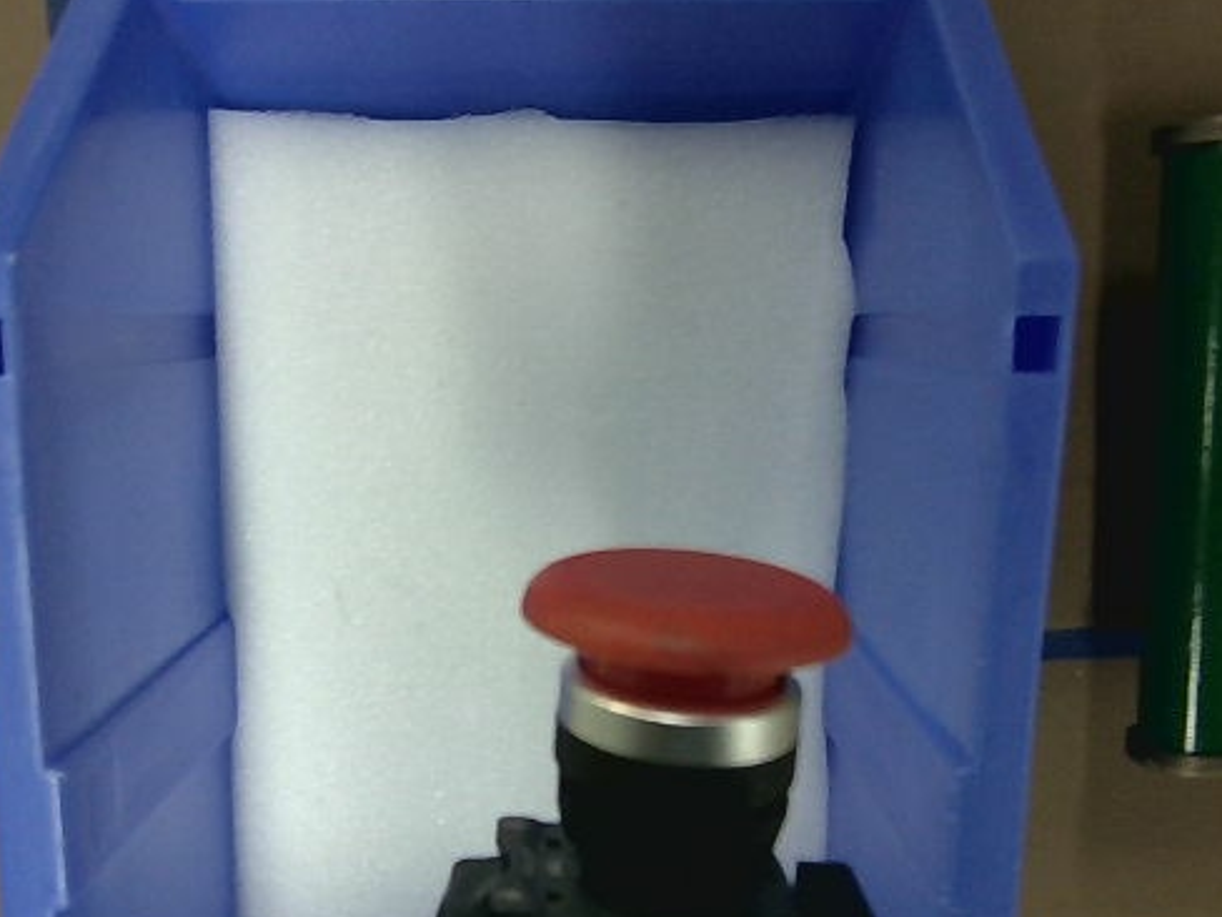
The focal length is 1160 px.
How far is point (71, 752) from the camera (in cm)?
23.1
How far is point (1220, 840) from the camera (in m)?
0.375
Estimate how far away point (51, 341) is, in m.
0.225
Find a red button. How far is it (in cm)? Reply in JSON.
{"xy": [667, 625], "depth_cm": 13.6}
